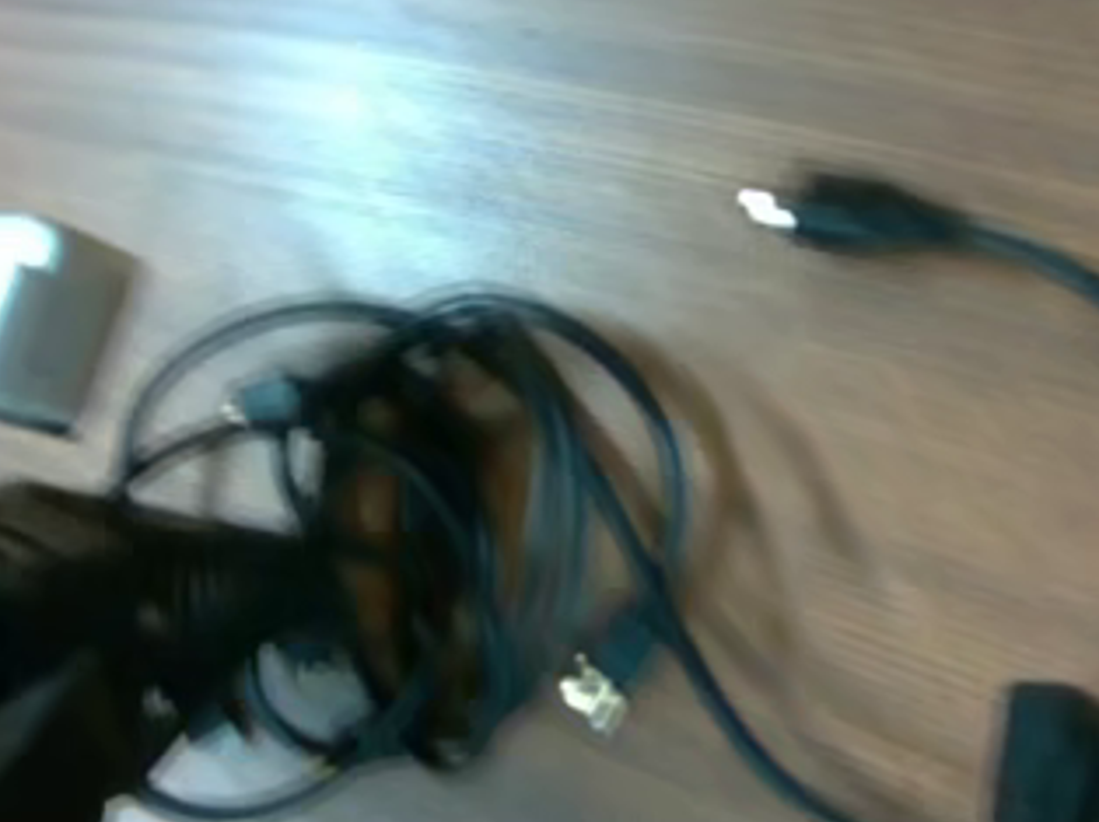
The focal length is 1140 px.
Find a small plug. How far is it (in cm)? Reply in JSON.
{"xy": [848, 215], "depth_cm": 27.5}
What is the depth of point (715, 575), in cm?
28.6
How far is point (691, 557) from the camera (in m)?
0.289
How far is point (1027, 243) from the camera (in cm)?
26.5
